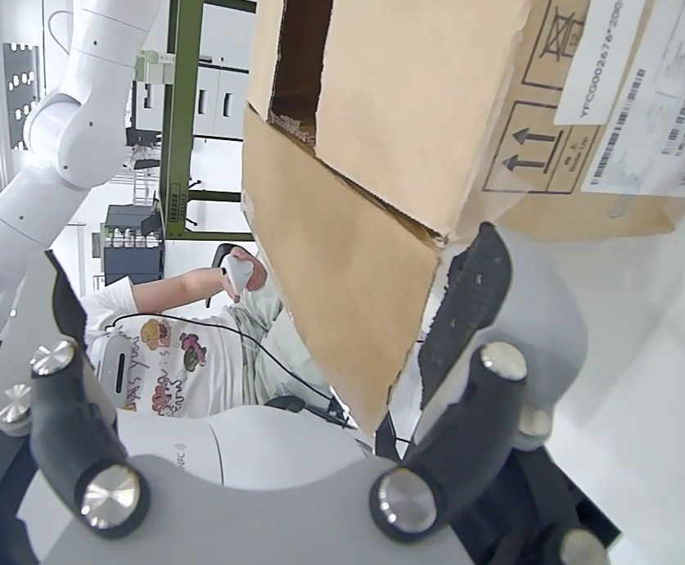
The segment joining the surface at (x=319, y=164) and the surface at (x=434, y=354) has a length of 0.171 m.
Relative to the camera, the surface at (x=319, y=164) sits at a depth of 0.237 m.
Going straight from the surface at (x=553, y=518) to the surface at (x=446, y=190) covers 0.106 m.
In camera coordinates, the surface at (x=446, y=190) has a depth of 0.151 m.
